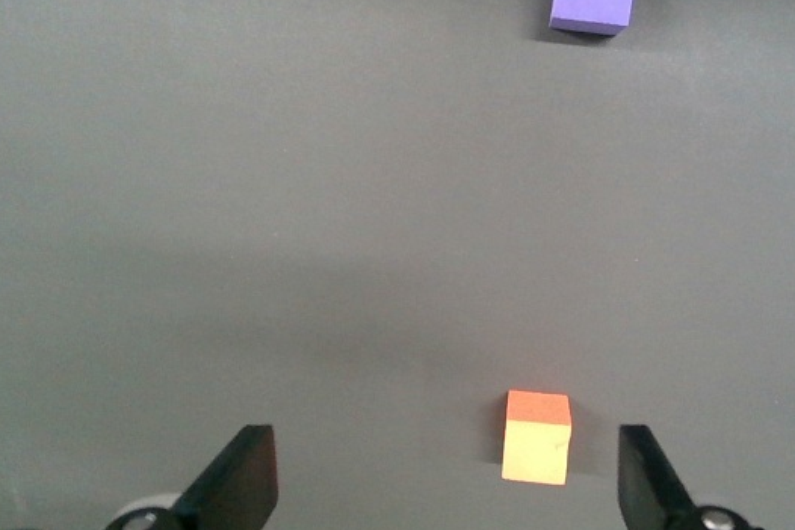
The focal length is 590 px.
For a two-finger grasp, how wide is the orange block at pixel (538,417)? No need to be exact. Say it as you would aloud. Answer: six centimetres
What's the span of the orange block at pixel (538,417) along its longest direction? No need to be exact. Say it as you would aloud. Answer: eight centimetres
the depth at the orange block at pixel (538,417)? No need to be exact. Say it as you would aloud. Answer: fifty-five centimetres
